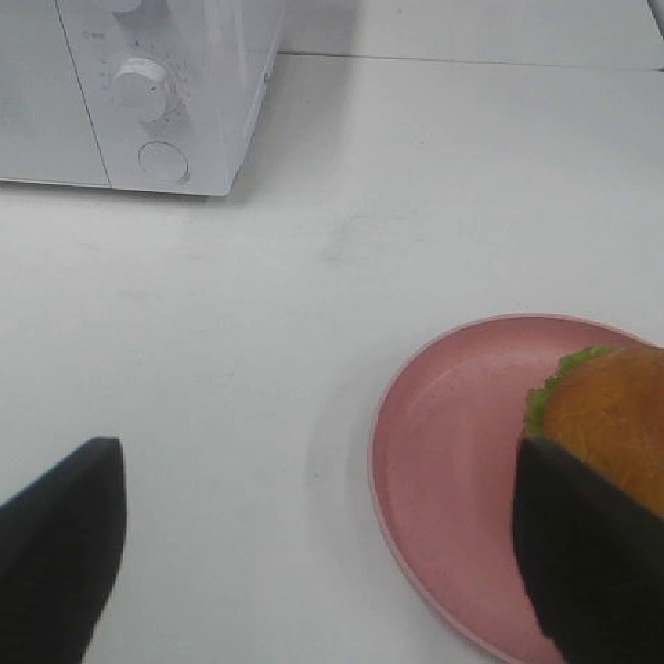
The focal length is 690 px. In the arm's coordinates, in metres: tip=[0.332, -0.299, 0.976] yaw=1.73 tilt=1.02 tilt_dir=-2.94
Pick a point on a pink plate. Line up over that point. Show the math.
Pink plate: pixel (461, 458)
Going straight down, the gripper lands: below the image
Offset right in the image ≈ 0.068 m
Offset up in the image ≈ 0.115 m
Image right, in the arm's axes = (cos(yaw), sin(yaw)) = (cos(1.73), sin(1.73)) = (-0.159, 0.987)
Image up, in the arm's axes = (-sin(yaw), cos(yaw)) = (-0.987, -0.159)
Move = offset right × image right + offset up × image up = 0.068 × (-0.159, 0.987) + 0.115 × (-0.987, -0.159) = (-0.124, 0.049) m
Goal = tip + move = (0.332, -0.299) + (-0.124, 0.049) = (0.208, -0.250) m
Length of the move = √((-0.124)² + 0.049²) = 0.133 m
Lined up before moving (within 0.02 m)? 0.133 ≥ 0.02, so no
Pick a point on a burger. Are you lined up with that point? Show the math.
Burger: pixel (655, 444)
Going straight down, the gripper lands: below the image
Offset right in the image ≈ 0.130 m
Offset up in the image ≈ 0.078 m
Image right, in the arm's axes = (cos(yaw), sin(yaw)) = (cos(1.73), sin(1.73)) = (-0.159, 0.987)
Image up, in the arm's axes = (-sin(yaw), cos(yaw)) = (-0.987, -0.159)
Move = offset right × image right + offset up × image up = 0.130 × (-0.159, 0.987) + 0.078 × (-0.987, -0.159) = (-0.098, 0.116) m
Goal = tip + move = (0.332, -0.299) + (-0.098, 0.116) = (0.234, -0.183) m
Length of the move = √((-0.098)² + 0.116²) = 0.152 m
Lined up (within 0.02 m)? 0.152 ≥ 0.02, so no
